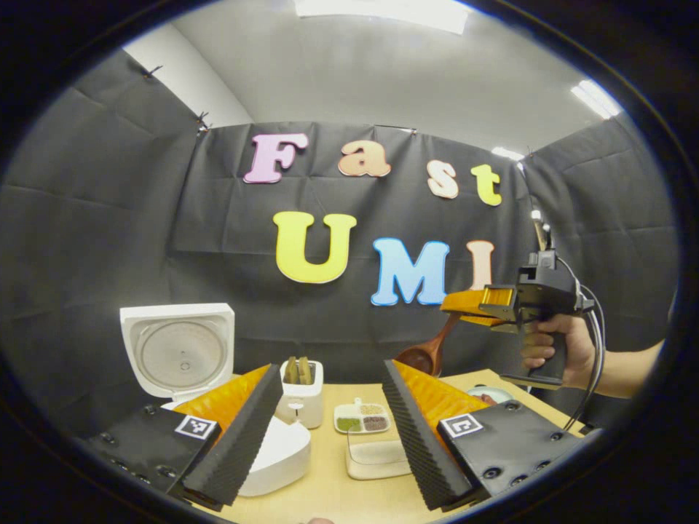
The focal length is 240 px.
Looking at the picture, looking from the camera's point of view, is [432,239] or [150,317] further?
[432,239]

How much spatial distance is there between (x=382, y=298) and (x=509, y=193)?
1041 mm

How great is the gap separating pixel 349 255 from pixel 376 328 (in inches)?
15.80

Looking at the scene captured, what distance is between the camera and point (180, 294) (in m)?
0.88

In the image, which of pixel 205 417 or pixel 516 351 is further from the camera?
pixel 516 351

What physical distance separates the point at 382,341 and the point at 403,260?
0.44m

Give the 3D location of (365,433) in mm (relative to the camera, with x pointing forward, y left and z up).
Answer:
(522, -64, -586)

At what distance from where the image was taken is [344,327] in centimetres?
101.1

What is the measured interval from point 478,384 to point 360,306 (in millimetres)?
693

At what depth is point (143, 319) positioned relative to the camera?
27.9cm

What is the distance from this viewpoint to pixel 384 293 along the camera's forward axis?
1036 millimetres

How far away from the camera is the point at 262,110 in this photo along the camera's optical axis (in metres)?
2.28

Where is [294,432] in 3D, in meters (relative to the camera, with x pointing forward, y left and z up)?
(0.321, 0.095, -0.371)

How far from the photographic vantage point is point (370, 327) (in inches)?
40.34

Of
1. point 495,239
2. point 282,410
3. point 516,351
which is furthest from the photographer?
point 495,239

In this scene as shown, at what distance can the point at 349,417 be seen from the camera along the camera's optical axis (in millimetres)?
609

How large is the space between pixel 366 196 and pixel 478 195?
65.3cm

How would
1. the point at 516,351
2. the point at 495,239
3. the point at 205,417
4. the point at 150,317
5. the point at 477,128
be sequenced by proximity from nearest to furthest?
the point at 205,417
the point at 150,317
the point at 516,351
the point at 495,239
the point at 477,128

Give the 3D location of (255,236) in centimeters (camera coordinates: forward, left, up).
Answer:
(98.2, 42.0, 13.4)

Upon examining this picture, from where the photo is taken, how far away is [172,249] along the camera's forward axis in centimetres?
88.8

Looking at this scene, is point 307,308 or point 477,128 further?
point 477,128

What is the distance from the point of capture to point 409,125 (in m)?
2.38

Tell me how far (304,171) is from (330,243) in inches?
17.16
